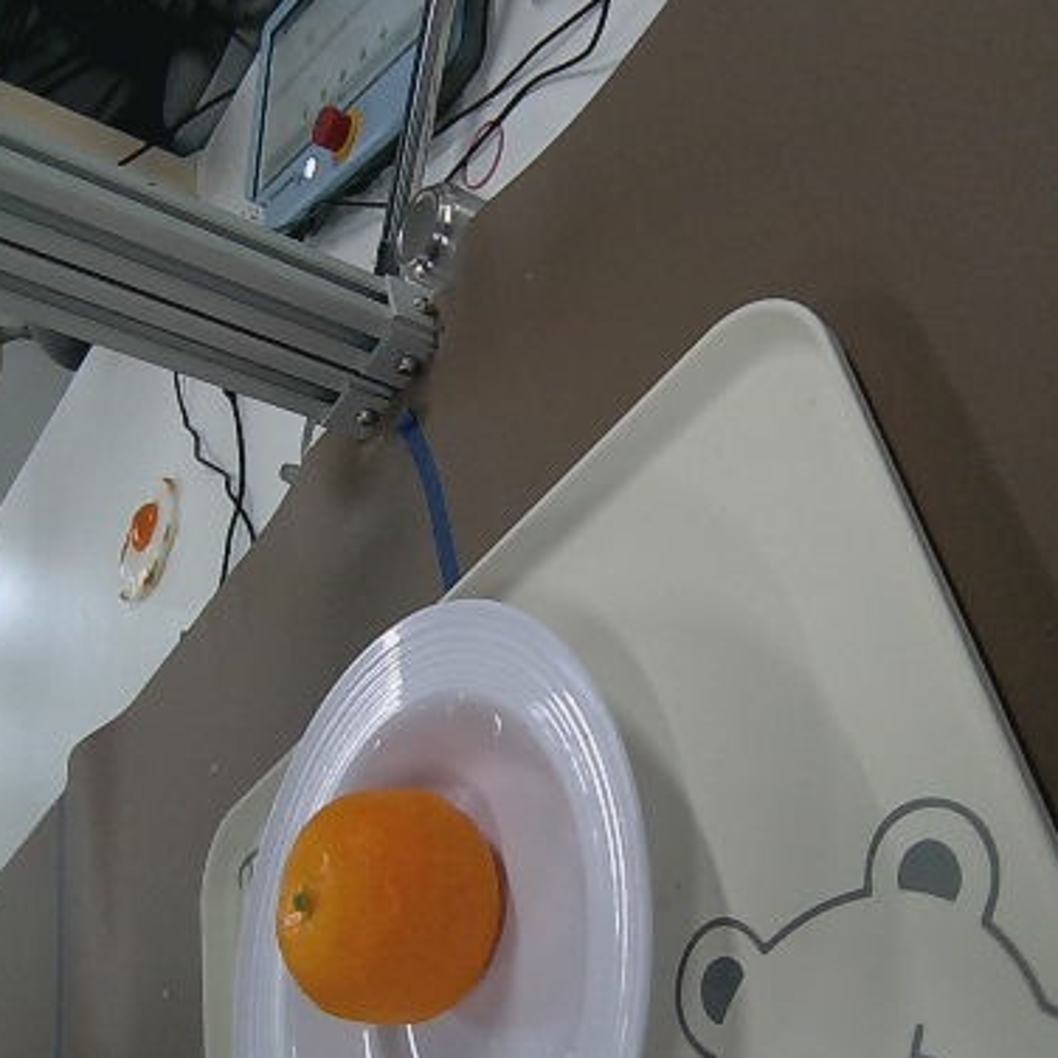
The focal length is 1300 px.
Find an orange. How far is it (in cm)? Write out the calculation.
Pixel: (392, 882)
Endpoints: (389, 789), (389, 1022)
Apparent size = 1022 - 789 = 233 px
Real size ≈ 7.1 cm
Depth = focal length * real size / apparent size = 1300 * 7.1 / 233 = 39.6 cm
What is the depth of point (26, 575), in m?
1.358
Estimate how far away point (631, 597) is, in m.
0.405
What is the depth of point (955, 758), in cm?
30.0
